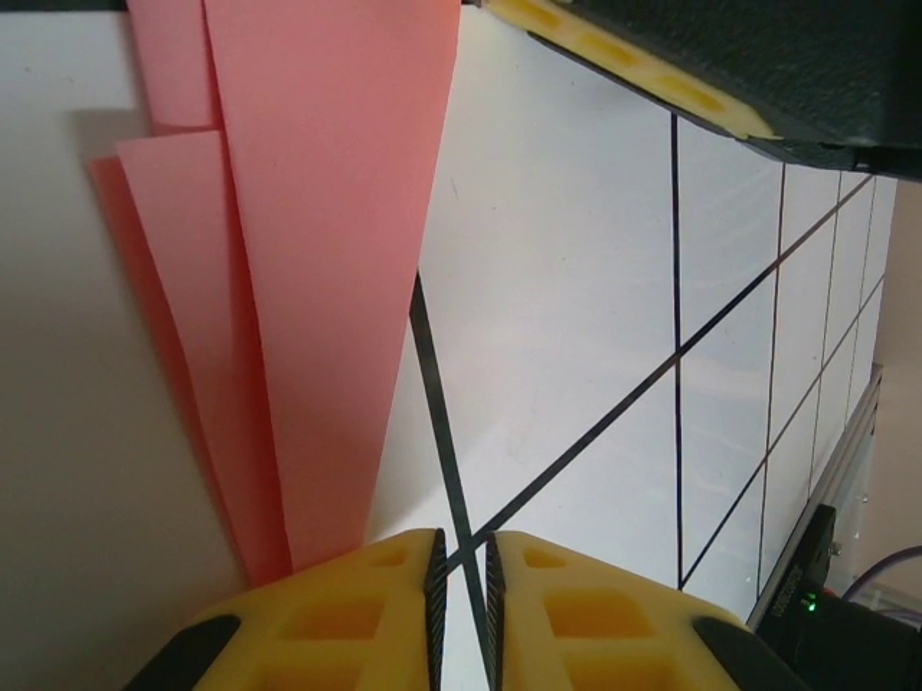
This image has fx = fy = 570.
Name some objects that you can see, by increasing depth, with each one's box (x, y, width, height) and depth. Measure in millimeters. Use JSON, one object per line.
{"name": "pink paper strip", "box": [89, 157, 126, 330], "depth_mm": 63}
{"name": "pink paper strip", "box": [128, 0, 92, 134], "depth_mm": 63}
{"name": "pink paper strip", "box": [117, 131, 174, 453], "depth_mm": 66}
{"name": "pink paper strip", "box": [206, 0, 254, 569], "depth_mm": 78}

